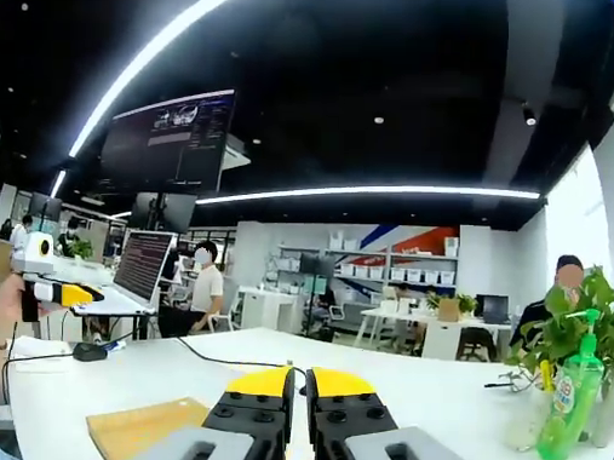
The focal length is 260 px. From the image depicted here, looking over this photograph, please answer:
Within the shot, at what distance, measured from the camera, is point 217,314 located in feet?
7.053

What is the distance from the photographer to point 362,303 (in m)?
4.918

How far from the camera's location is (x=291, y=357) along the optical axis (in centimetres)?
80.0

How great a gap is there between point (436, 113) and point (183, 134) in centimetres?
259.1

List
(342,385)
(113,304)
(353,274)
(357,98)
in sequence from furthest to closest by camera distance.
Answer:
(353,274)
(357,98)
(113,304)
(342,385)

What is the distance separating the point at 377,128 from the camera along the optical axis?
2868 mm

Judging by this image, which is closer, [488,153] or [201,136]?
[201,136]

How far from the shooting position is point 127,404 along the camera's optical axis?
28.2 centimetres

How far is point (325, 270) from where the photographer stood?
418.4 centimetres

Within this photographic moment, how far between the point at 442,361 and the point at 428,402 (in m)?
0.479

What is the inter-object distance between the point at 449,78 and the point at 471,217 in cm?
359.4

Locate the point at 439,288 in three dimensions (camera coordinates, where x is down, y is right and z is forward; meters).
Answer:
(1.063, 2.505, 4.286)

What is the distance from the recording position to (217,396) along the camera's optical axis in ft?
1.401

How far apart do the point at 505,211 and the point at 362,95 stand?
384.5 cm

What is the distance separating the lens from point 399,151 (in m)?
3.223

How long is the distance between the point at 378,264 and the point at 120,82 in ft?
16.883

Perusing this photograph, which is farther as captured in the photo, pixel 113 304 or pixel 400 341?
pixel 400 341

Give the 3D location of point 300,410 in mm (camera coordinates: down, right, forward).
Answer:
(365, -11, 424)

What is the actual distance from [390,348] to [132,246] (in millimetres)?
3912

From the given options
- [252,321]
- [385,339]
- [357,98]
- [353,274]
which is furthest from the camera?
[353,274]

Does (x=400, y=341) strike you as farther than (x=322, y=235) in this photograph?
No

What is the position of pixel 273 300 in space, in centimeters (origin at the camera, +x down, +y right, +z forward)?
(101.3, -48.7, 354.9)

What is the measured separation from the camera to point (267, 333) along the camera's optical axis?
44.49 inches
